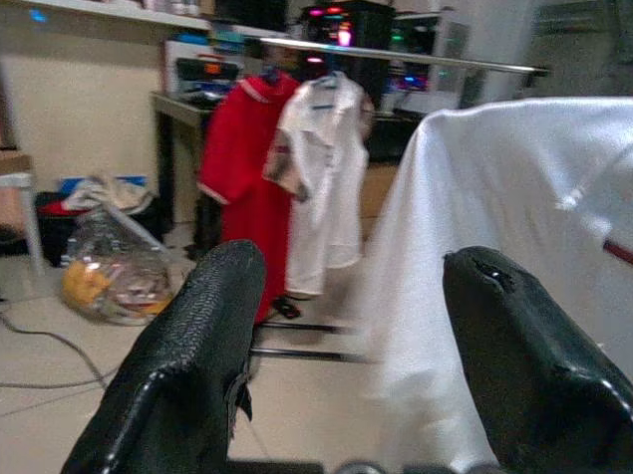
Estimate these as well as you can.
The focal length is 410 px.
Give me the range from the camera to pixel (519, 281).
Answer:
About 78 millimeters
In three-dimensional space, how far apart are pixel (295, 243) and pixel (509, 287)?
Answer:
About 990 millimeters
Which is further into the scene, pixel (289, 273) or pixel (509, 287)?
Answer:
Pixel (289, 273)
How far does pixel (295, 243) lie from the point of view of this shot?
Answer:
About 1062 millimeters
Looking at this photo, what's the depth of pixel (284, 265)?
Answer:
About 1109 millimeters
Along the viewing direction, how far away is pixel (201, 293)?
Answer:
About 72 millimeters
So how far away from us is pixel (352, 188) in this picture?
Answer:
About 1136 millimeters
